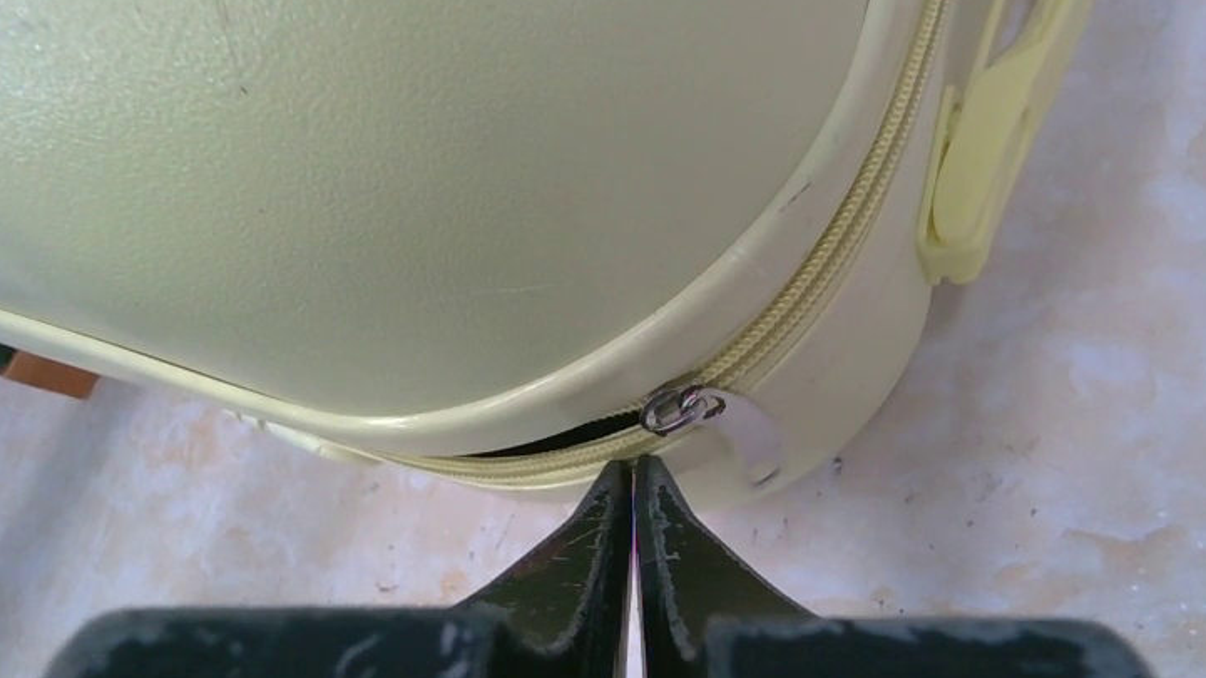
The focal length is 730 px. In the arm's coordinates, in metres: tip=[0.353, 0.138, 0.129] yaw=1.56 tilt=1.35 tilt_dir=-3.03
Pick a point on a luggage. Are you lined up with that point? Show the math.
Luggage: pixel (527, 223)
Going straight down, the gripper lands at: (635, 471)
Offset right in the picture ≈ 0.016 m (measured parallel to the ground, though from here the point appears left of the landing spot)
Offset up in the picture ≈ 0.015 m
Picture right, in the arm's axes = (cos(yaw), sin(yaw)) = (cos(1.56), sin(1.56)) = (0.011, 1.000)
Picture up, in the arm's axes = (-sin(yaw), cos(yaw)) = (-1.000, 0.011)
Move = offset right × picture right + offset up × picture up = 0.016 × (0.011, 1.000) + 0.015 × (-1.000, 0.011) = (-0.015, 0.016) m
Target = tip + move = (0.353, 0.138) + (-0.015, 0.016) = (0.338, 0.154) m
Distance to move = √((-0.015)² + 0.016²) = 0.022 m
Lined up (within 0.02 m)? 0.022 ≥ 0.02, so no
